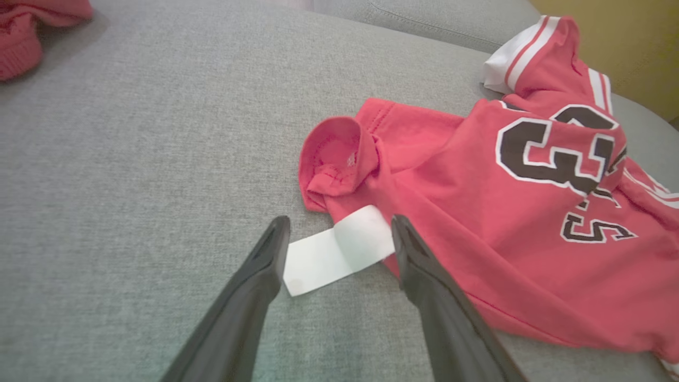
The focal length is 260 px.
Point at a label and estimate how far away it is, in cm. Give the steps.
Location: (333, 249)
Edge pixels: (324, 230), (347, 276)
Span in pixels = √((347 − 324)² + (276 − 230)²) = 51 px
True span ≈ 2.6 cm
Distance = focal length × true span / span in pixels = 260 × 2.6 / 51 = 13.3 cm
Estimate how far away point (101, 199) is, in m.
0.121
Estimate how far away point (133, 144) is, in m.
0.138
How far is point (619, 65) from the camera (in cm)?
52.2
